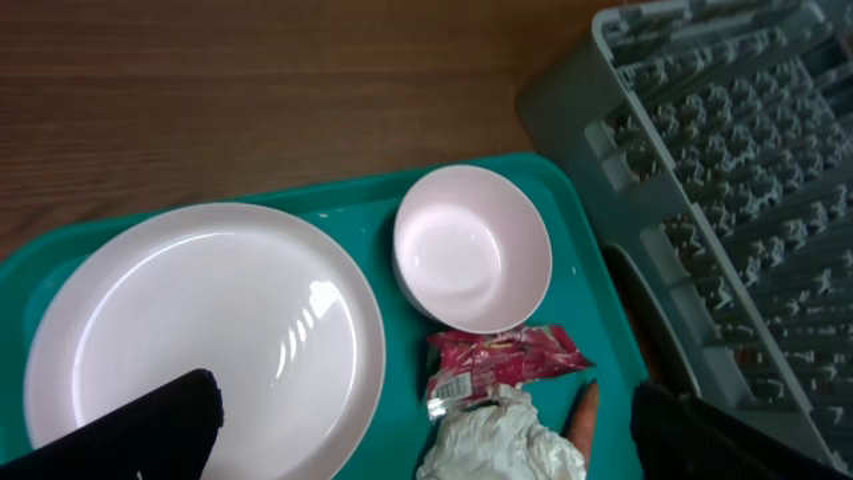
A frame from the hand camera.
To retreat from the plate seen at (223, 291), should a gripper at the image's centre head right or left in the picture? right
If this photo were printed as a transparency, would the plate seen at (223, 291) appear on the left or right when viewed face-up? left
